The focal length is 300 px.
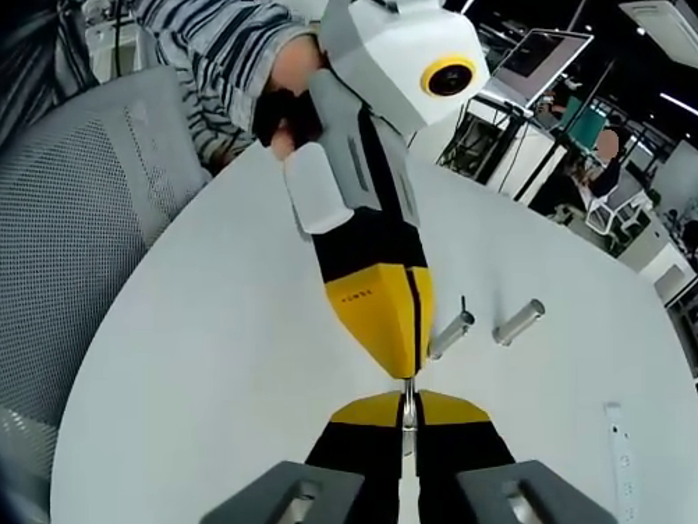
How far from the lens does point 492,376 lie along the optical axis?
250 mm

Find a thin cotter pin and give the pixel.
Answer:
(408, 406)

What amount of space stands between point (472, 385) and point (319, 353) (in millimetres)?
144

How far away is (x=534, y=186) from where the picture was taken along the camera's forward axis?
6.027 feet

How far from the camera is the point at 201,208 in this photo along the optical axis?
0.977 ft

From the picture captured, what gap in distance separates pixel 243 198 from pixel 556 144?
70.84 inches

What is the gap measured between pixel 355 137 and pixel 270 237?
20.4cm

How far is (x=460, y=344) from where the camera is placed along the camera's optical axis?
10.59 inches

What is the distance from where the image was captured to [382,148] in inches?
5.61

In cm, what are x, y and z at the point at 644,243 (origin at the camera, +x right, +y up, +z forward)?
(315.3, 21.3, 197.2)

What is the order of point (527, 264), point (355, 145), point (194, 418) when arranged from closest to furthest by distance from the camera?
1. point (355, 145)
2. point (194, 418)
3. point (527, 264)

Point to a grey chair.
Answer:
[56, 255]

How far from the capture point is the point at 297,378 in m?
0.21

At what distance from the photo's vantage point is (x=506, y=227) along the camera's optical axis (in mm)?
452

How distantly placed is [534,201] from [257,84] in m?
2.45

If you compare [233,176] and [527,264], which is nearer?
[233,176]

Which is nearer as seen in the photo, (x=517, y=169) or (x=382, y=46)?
(x=382, y=46)

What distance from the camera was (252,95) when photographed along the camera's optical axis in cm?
14.0

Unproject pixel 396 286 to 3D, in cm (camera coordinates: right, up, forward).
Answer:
(1.7, -0.9, 10.3)
